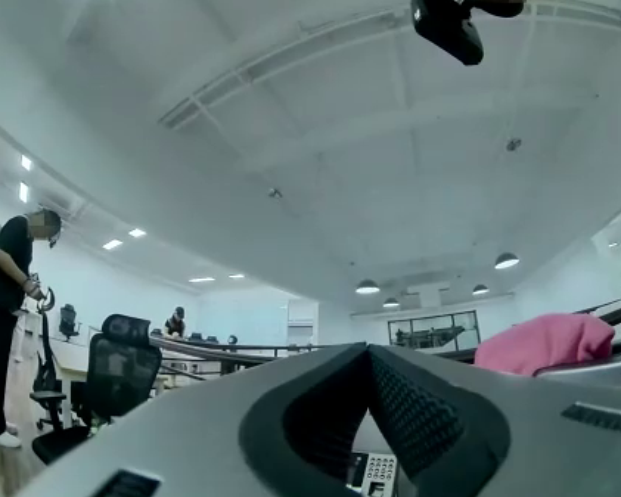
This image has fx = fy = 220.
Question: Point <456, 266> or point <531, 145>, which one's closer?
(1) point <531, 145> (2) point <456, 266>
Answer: (1) point <531, 145>

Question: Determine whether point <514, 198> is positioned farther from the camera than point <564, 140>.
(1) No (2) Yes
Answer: (2) Yes

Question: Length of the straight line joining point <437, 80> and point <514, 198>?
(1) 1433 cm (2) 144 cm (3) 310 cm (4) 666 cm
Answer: (3) 310 cm

